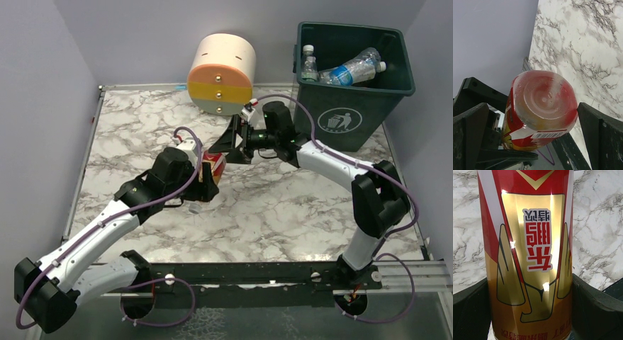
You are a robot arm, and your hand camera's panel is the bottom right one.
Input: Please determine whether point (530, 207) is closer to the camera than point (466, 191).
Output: Yes
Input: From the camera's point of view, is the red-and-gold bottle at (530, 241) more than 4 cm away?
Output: Yes
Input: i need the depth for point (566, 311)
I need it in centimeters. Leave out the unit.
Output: 10.7
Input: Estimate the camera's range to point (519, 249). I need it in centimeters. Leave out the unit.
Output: 9.0
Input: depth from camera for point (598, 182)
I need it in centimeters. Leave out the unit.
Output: 37.1
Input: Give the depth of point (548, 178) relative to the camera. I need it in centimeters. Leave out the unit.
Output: 8.9
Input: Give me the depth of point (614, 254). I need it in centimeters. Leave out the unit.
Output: 40.2
